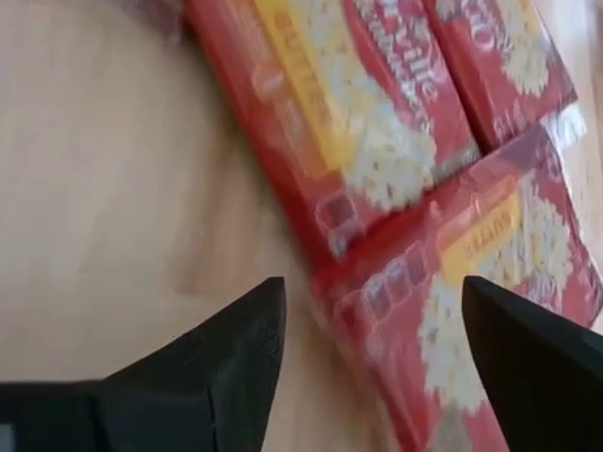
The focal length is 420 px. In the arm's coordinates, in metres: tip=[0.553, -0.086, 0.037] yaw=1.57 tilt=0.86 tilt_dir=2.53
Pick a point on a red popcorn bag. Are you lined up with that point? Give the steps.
Red popcorn bag: pixel (325, 58)
Where the gripper would land if it went straight down: (349, 296)
Offset right in the picture ≈ -0.010 m
Offset up in the picture ≈ 0.077 m
Picture right, in the arm's axes = (cos(yaw), sin(yaw)) = (cos(1.57), sin(1.57)) = (0.001, 1.000)
Picture up, in the arm's axes = (-sin(yaw), cos(yaw)) = (-1.000, 0.001)
Move = offset right × picture right + offset up × picture up = -0.010 × (0.001, 1.000) + 0.077 × (-1.000, 0.001) = (-0.077, -0.010) m
New position = tip + move = (0.553, -0.086) + (-0.077, -0.010) = (0.476, -0.096) m
Distance to move = √((-0.077)² + (-0.010)²) = 0.078 m
Lined up (within 0.02 m)? 0.078 ≥ 0.02, so no
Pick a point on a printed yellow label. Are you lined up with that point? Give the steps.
Printed yellow label: pixel (340, 136)
Where the gripper would land if it went straight down: (349, 296)
Offset right in the picture ≈ -0.002 m
Offset up in the picture ≈ 0.052 m
Picture right, in the arm's axes = (cos(yaw), sin(yaw)) = (cos(1.57), sin(1.57)) = (0.001, 1.000)
Picture up, in the arm's axes = (-sin(yaw), cos(yaw)) = (-1.000, 0.001)
Move = offset right × picture right + offset up × picture up = -0.002 × (0.001, 1.000) + 0.052 × (-1.000, 0.001) = (-0.052, -0.002) m
New position = tip + move = (0.553, -0.086) + (-0.052, -0.002) = (0.501, -0.088) m
Distance to move = √((-0.052)² + (-0.002)²) = 0.052 m
Lined up (within 0.02 m)? 0.052 ≥ 0.02, so no
